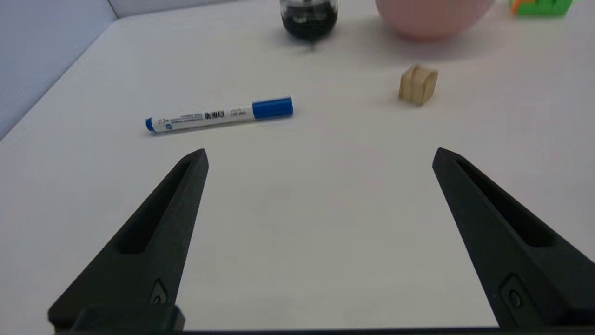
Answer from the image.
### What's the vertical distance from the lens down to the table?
6.9 inches

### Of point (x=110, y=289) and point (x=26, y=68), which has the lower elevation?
point (x=26, y=68)

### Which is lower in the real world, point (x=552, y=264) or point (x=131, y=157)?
point (x=131, y=157)

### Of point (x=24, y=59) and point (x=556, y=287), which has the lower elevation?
point (x=24, y=59)

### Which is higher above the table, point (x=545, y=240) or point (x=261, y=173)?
point (x=545, y=240)

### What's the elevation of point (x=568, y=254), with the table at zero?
4.1 inches

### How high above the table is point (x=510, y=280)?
3.7 inches

